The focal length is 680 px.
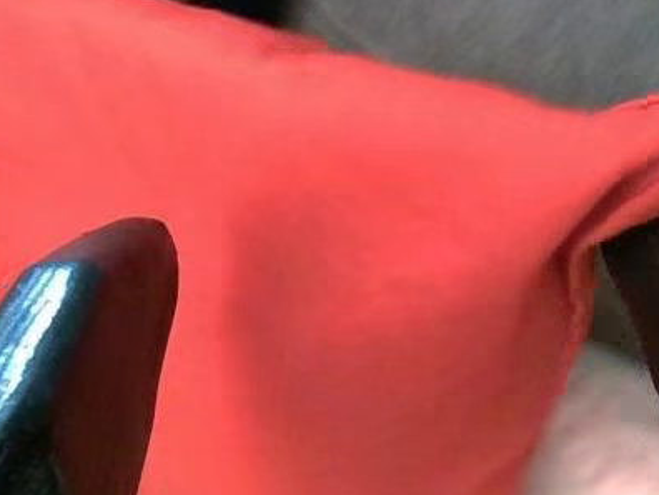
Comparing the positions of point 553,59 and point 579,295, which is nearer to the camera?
point 579,295

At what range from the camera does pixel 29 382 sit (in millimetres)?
60

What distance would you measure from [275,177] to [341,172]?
1.6cm

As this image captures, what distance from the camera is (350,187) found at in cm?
10.9

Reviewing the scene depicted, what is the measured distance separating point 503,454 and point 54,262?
0.080 meters

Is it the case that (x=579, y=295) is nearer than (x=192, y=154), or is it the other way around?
(x=579, y=295)

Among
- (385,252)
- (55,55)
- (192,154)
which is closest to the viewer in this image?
(385,252)

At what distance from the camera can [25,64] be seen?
182 mm

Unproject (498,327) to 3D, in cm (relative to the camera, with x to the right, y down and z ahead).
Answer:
(2.4, 1.2, 9.7)

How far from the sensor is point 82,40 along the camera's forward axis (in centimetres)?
16.3

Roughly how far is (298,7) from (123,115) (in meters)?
0.067

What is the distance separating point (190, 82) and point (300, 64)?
0.095ft

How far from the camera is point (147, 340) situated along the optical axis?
8.8 cm

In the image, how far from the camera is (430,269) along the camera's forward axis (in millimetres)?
101

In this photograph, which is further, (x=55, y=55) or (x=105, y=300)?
(x=55, y=55)

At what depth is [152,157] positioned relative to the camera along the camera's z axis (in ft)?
0.496

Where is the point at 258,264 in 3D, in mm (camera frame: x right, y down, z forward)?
(-14, 3, 127)

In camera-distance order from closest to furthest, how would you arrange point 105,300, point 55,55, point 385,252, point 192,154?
1. point 105,300
2. point 385,252
3. point 192,154
4. point 55,55

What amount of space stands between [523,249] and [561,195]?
0.010m

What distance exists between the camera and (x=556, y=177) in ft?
0.265

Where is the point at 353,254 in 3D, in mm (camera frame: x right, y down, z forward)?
(4, 1, 112)

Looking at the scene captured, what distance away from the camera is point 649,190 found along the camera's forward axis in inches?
3.01

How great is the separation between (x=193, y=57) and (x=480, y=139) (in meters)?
0.070
